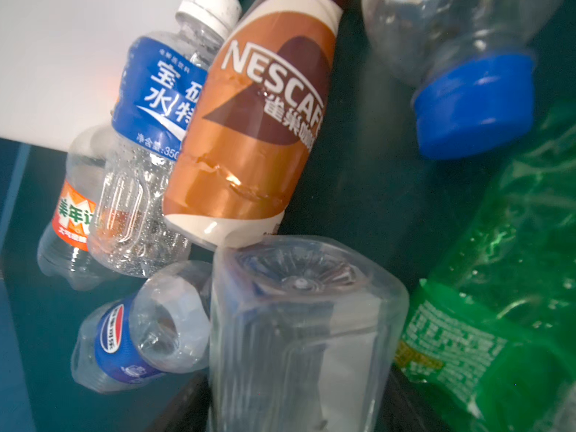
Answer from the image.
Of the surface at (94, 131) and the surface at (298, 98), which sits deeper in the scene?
The surface at (94, 131)

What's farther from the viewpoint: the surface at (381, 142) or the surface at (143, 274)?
The surface at (143, 274)

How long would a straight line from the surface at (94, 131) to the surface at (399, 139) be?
19.7cm

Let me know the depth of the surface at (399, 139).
12.0cm

